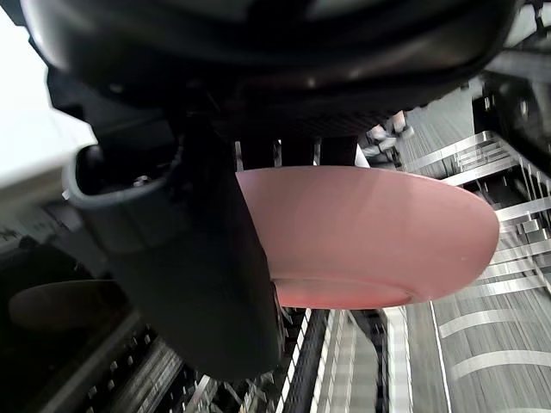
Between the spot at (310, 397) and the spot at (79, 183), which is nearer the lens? spot at (79, 183)
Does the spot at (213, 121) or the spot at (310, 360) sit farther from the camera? spot at (310, 360)
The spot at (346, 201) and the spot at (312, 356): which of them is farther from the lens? spot at (312, 356)
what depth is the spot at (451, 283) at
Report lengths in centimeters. 9.6
